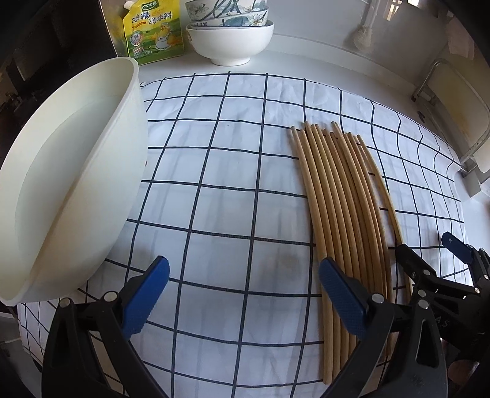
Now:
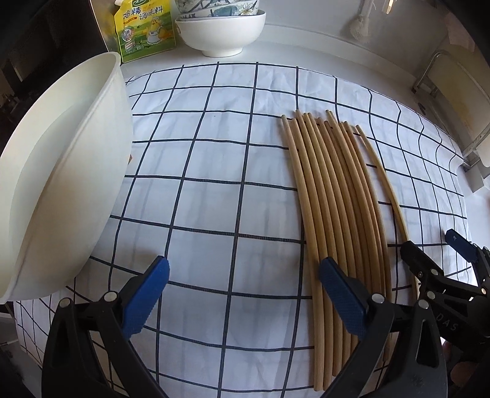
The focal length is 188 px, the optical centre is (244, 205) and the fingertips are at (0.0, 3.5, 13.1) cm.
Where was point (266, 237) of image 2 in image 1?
[279, 240]
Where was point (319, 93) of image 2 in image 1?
[325, 104]
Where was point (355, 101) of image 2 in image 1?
[358, 112]
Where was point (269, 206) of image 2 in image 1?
[282, 212]
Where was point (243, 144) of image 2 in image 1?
[255, 154]
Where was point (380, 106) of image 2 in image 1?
[381, 117]
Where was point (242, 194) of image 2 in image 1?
[257, 201]
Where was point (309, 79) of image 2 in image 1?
[315, 90]
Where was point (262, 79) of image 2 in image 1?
[272, 90]
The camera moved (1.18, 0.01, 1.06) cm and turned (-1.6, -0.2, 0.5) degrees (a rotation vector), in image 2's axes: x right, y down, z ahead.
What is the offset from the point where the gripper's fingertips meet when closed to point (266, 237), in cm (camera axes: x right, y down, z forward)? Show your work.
Same point in image 1: (279, 240)
Lens distortion: small
Without the rotation = (279, 240) rotated by (1.6, 0.2, -0.5) degrees = (280, 234)
Disparity in x = 280 − 266 = 14 px
Pixels from centre = 280 − 244 = 36 px
Depth = (focal length × move right − pixels from centre × move ahead) ÷ disparity = (188 × 1.18 − 36 × 1.06) ÷ 14 = (221.84 − 38.16) ÷ 14 = 183.68 ÷ 14 = 13.1 cm
Right of the camera = (x − centre x) × depth ÷ focal length = (266 − 244) × 13.1 ÷ 188 = 1.5 cm
Down from the camera = (y − centre y) × depth ÷ focal length = (237 − 205) × 13.1 ÷ 188 = 2.2 cm
From the fingertips = (right, down, depth) − fingertips = (1.5, 2.2, 13.1) − (0.0, 3.5, 13.1) = (1.5, -1.3, 0.0) cm
Would the fingertips close on that exact spot? maybe
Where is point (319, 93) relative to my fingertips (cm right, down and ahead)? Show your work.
Same point in image 1: (325, 104)
Lens distortion: too large to triangulate
Depth by eye ≈ 17.3 cm
Right of the camera ≈ 8.5 cm
Down from the camera ≈ -12.7 cm
From the fingertips = (right, down, depth) − fingertips = (8.5, -12.7, 17.3) − (0.0, 3.5, 13.1) = (8.5, -16.2, 4.2) cm
Would the fingertips close on that exact spot? no
